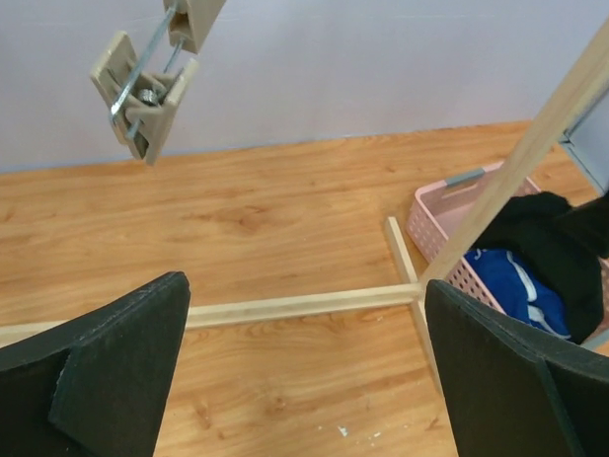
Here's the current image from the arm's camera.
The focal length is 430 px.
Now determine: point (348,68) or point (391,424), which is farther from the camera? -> point (348,68)
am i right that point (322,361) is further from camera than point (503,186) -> Yes
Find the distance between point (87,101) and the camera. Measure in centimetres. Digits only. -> 58.9
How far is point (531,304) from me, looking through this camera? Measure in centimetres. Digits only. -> 55.5
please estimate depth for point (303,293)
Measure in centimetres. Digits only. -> 60.4
